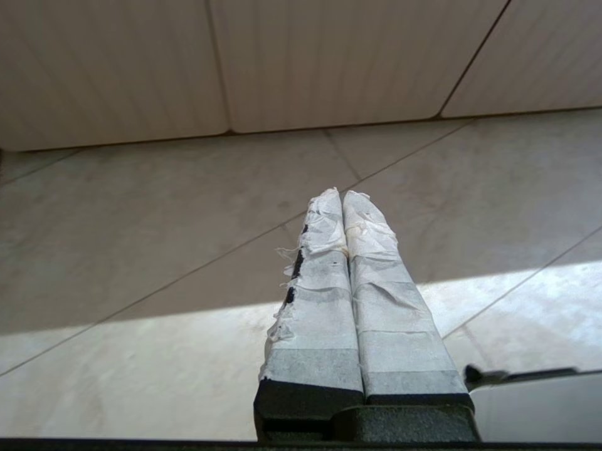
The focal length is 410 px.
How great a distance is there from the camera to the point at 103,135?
75.0 cm

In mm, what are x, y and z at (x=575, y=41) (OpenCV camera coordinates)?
(461, -310, 671)

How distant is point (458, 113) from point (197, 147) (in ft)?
1.770

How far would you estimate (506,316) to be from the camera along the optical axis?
2.460 ft

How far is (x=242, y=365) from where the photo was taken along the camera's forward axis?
27.27 inches

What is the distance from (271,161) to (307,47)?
27.4 centimetres

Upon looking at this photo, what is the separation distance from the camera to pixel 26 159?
805mm

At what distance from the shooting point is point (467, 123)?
899 mm

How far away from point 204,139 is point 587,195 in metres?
0.819

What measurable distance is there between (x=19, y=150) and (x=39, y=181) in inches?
2.64

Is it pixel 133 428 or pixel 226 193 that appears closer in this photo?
pixel 133 428

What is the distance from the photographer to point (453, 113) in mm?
834

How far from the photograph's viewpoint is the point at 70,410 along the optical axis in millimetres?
649

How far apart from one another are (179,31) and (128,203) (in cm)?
36.2

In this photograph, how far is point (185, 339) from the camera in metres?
0.701

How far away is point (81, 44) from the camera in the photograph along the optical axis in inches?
21.50

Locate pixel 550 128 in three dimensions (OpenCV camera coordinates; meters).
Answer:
(0.565, -0.220, 0.907)

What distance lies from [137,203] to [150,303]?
7.75 inches

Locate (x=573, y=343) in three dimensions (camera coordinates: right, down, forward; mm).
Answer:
(507, 220, 737)

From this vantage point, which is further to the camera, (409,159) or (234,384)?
(409,159)

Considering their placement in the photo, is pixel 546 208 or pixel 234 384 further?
pixel 546 208
